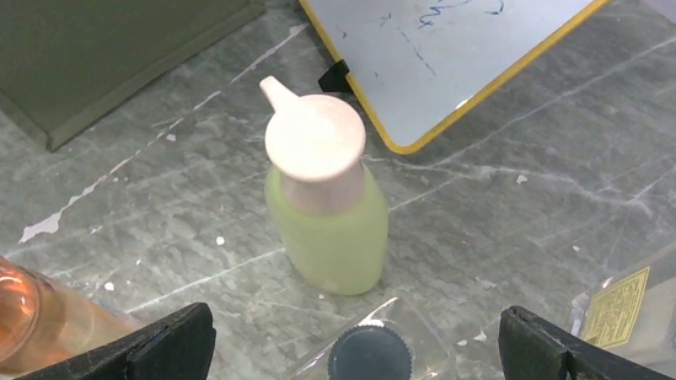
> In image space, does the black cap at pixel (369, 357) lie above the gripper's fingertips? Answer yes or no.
No.
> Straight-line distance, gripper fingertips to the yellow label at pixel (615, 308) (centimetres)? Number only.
21.9
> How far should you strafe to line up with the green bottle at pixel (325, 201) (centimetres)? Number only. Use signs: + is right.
-2.2
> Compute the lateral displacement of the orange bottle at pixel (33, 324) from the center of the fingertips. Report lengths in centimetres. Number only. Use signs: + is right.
-15.5
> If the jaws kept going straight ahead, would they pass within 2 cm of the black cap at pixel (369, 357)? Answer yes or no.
No.
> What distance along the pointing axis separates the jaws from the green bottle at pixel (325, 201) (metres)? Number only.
0.096
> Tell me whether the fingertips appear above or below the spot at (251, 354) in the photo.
Above.
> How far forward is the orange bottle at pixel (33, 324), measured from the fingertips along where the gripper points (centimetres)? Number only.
3.4
